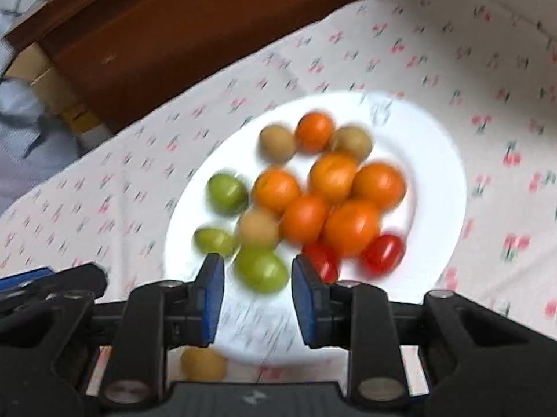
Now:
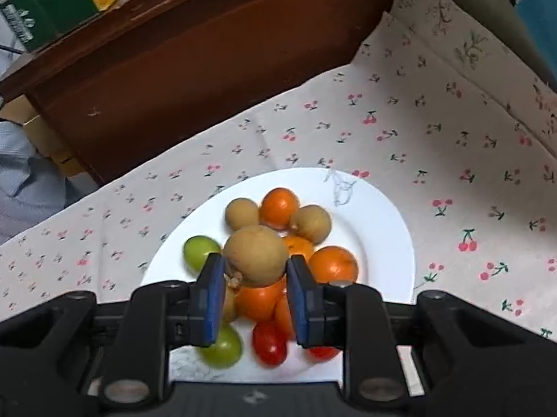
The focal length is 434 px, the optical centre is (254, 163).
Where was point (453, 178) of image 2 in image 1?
[489, 97]
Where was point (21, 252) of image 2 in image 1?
[36, 207]
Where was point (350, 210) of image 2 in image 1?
[389, 129]
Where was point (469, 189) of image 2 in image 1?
[506, 106]
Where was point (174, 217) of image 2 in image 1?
[201, 152]
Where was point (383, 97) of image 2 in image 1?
[409, 26]
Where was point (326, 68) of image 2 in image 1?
[347, 2]
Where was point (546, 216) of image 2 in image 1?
out of view
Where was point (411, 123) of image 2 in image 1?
[440, 48]
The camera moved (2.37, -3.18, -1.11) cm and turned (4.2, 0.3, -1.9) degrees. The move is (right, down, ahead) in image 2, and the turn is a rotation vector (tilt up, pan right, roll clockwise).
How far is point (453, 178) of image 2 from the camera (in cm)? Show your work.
Match in image 1: (489, 97)
Lens distortion: too large to triangulate
Depth ≈ 28.8 cm
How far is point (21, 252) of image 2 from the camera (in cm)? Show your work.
Match in image 1: (36, 207)
Lens distortion: too large to triangulate
Depth ≈ 45.9 cm
